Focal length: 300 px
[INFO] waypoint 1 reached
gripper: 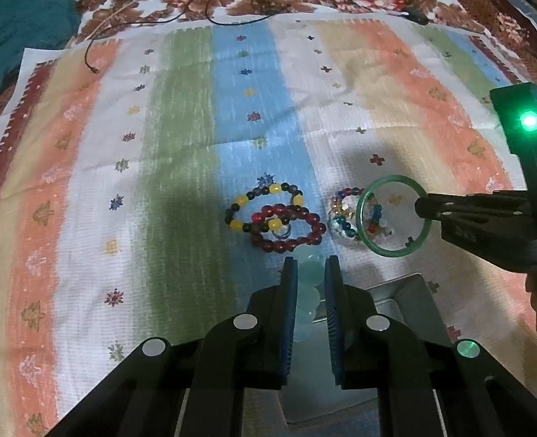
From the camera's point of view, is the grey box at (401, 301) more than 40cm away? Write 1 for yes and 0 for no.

0

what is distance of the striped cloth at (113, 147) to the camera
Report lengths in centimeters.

around 37.4cm

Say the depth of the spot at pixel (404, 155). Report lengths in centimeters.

around 36.0cm

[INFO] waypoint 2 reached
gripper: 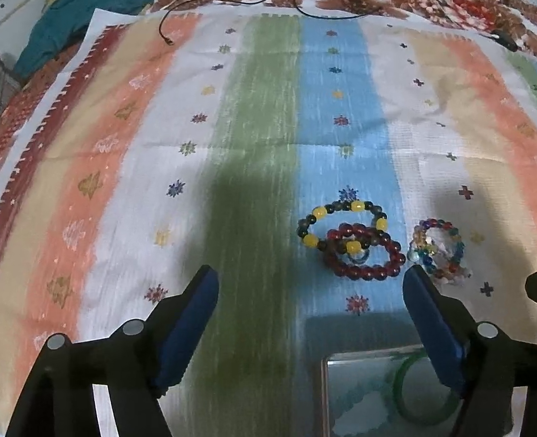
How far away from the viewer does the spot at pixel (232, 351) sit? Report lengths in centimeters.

around 23.1cm

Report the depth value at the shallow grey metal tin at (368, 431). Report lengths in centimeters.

around 18.9cm

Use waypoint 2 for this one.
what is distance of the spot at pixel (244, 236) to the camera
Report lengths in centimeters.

around 28.5cm

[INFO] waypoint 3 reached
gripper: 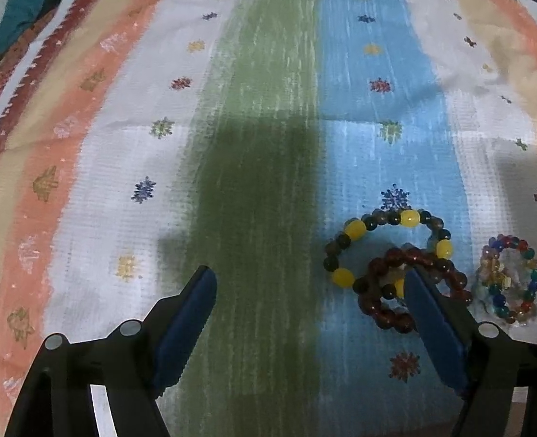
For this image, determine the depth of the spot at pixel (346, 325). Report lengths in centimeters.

around 17.0cm

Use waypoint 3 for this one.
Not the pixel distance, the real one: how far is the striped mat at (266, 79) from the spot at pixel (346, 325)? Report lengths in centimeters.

around 21.2cm

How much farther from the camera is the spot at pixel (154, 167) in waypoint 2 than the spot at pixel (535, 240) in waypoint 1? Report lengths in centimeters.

23.2cm

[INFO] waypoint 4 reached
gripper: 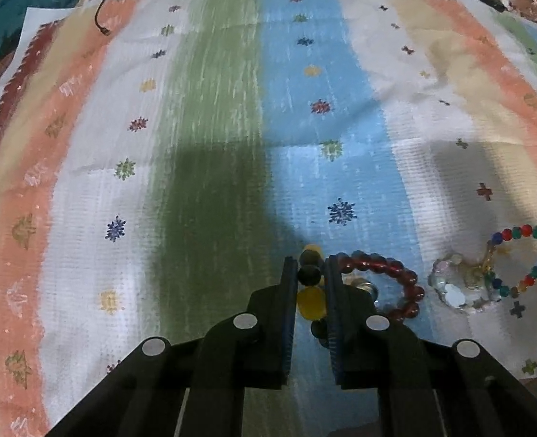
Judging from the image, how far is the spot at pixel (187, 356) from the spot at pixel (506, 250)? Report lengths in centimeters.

around 26.6cm

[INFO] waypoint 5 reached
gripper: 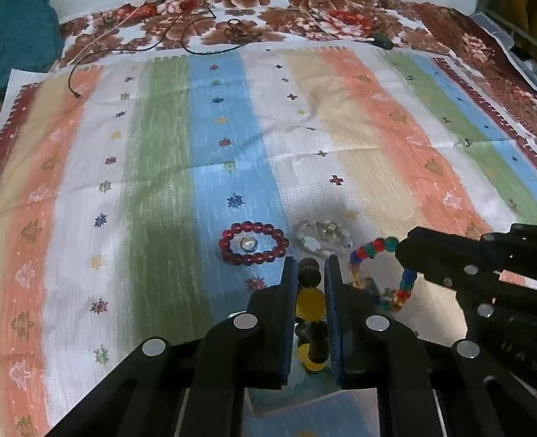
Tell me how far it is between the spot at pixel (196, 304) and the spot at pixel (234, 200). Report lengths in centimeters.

around 14.6cm

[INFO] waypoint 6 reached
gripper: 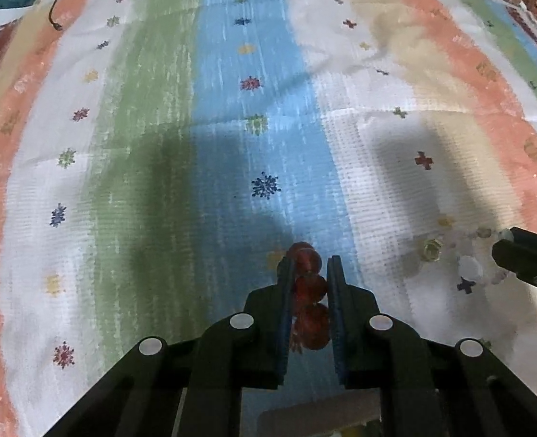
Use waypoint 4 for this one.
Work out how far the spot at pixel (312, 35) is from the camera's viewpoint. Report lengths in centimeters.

around 32.1cm

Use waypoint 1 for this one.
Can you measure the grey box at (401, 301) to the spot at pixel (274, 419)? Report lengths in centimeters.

around 15.8cm

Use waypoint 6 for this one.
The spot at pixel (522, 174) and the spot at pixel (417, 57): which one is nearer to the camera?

the spot at pixel (522, 174)

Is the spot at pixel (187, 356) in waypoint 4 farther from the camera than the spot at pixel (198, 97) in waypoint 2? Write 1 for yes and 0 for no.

0

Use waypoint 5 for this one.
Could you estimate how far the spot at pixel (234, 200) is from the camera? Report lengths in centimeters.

around 38.4cm

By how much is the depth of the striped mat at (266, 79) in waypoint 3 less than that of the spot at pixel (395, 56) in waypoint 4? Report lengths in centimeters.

5.9cm

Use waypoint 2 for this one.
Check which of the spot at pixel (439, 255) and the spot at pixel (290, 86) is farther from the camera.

the spot at pixel (290, 86)

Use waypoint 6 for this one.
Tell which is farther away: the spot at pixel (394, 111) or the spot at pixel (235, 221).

the spot at pixel (394, 111)

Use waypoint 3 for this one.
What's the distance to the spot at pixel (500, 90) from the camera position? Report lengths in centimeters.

around 21.9cm

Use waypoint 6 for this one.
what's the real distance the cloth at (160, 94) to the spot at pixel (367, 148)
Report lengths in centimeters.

around 20.6cm

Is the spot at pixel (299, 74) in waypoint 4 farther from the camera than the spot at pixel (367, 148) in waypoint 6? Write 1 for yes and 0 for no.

1

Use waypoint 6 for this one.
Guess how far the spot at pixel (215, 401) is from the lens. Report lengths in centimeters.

around 5.2cm

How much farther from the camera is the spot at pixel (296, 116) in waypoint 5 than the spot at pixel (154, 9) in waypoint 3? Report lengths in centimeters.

17.3cm

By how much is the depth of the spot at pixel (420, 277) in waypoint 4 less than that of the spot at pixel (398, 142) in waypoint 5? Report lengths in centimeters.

26.5cm

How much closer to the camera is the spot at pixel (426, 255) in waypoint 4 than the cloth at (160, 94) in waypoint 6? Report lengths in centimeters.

5.4cm

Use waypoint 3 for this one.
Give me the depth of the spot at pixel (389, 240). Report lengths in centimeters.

around 18.6cm

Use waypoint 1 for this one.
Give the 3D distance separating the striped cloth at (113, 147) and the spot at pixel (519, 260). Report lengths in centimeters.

around 45.7cm

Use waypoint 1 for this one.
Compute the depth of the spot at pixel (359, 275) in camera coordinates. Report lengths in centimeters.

around 28.8cm

